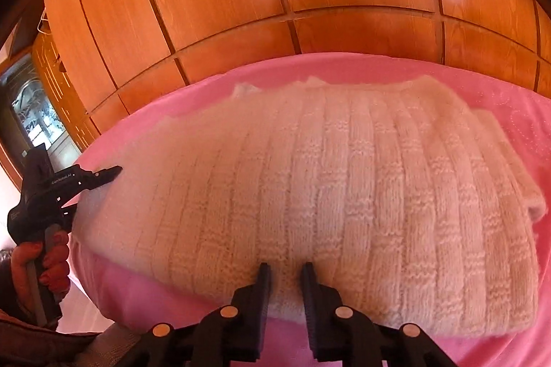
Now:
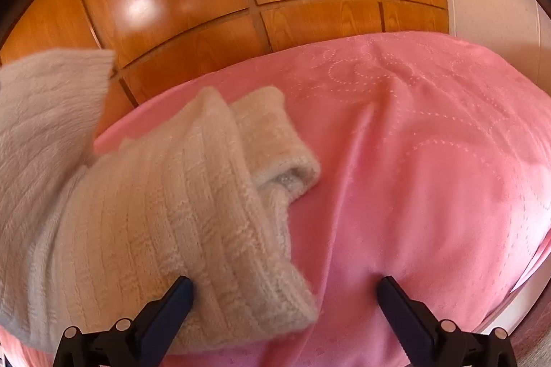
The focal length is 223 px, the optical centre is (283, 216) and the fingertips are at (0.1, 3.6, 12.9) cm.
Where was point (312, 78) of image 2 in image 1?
[500, 116]
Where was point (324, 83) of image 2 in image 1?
[512, 129]
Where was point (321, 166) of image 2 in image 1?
[546, 211]
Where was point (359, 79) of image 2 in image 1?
[537, 141]
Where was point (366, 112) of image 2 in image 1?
out of view
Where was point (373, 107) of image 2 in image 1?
out of view
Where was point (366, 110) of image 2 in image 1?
out of view
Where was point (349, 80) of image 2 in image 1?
[529, 137]
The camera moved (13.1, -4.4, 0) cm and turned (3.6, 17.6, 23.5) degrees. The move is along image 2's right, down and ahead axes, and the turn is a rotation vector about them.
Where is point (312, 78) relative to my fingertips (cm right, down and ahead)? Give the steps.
Match in image 1: (500, 116)
Lens distortion: too large to triangulate
Estimated depth ≈ 24.1 cm
Right of the camera ≈ 3.6 cm
Down from the camera ≈ -17.6 cm
Offset = (right, down, depth) - fingertips = (3.6, -17.6, 24.1) - (0.1, 3.6, 12.9) = (3.5, -21.2, 11.2) cm
Between the fingers? no
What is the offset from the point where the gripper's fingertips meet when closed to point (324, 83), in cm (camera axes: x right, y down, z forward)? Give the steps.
Match in image 1: (512, 129)
Lens distortion: too large to triangulate
Estimated depth ≈ 22.2 cm
Right of the camera ≈ 4.7 cm
Down from the camera ≈ -15.5 cm
Offset = (right, down, depth) - fingertips = (4.7, -15.5, 22.2) - (0.1, 3.6, 12.9) = (4.6, -19.1, 9.3) cm
Between the fingers? no
